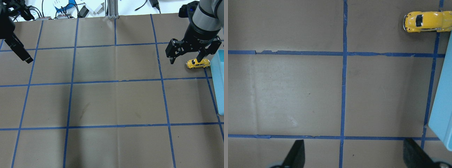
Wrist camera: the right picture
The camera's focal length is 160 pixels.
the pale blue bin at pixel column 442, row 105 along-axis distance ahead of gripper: 246 mm
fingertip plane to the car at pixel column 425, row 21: 234 mm
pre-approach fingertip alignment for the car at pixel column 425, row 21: 183 mm to the right and 176 mm up
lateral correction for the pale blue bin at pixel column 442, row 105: 242 mm to the right
